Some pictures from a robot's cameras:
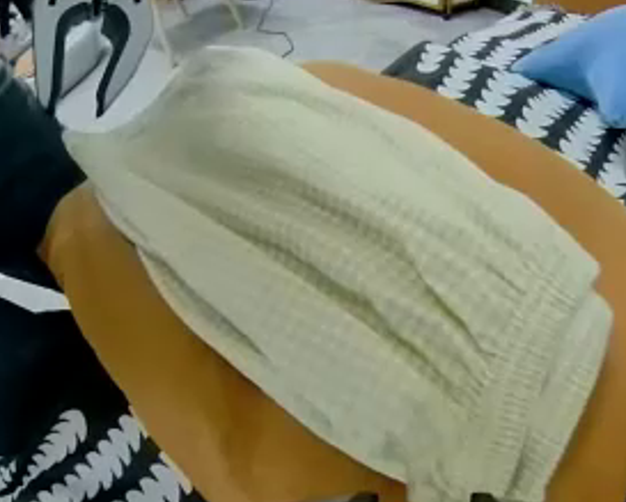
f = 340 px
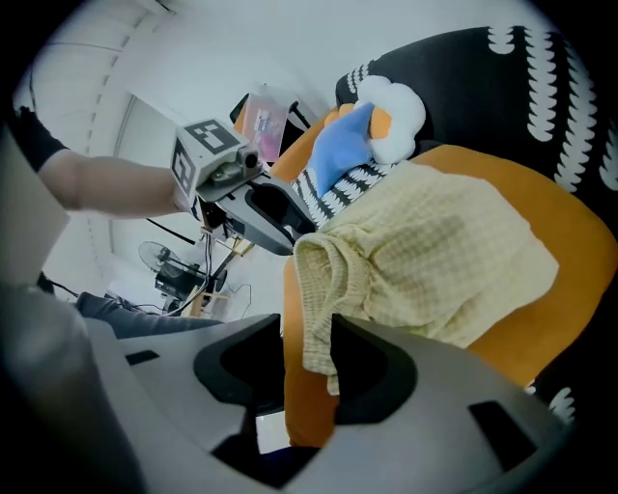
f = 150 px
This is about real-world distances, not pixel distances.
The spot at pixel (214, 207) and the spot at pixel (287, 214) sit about 0.091 m from each other.
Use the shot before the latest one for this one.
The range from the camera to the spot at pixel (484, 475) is 0.101 m.
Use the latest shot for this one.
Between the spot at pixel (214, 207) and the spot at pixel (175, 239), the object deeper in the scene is the spot at pixel (175, 239).
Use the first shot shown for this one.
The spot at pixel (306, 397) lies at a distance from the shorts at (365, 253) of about 0.070 m.
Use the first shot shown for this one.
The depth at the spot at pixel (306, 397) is 0.142 m.
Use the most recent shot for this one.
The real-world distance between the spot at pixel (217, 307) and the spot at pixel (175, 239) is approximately 1.464 m.
